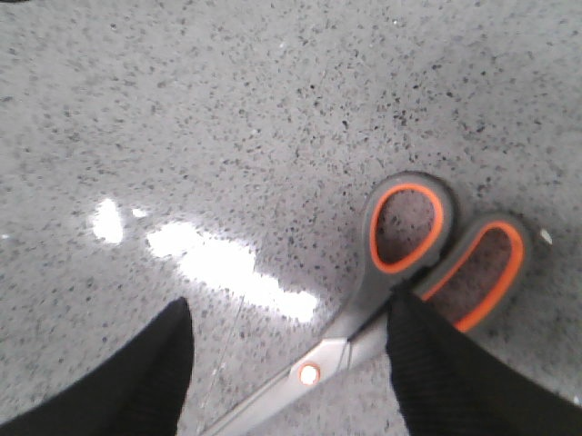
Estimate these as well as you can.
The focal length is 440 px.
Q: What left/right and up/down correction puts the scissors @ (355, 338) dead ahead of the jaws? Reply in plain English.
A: You'd go 1.2 inches to the right and 2.4 inches down.
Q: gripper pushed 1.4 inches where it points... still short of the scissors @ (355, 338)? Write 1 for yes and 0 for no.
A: 1
